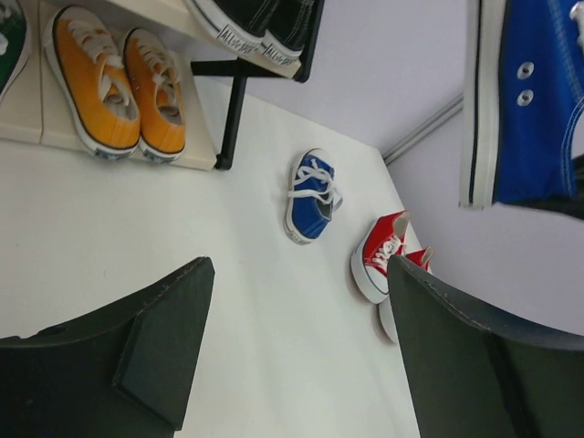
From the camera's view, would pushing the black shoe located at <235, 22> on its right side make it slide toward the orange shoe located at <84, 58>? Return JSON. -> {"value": "yes"}
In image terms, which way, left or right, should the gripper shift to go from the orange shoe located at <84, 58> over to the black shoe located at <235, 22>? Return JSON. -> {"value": "right"}
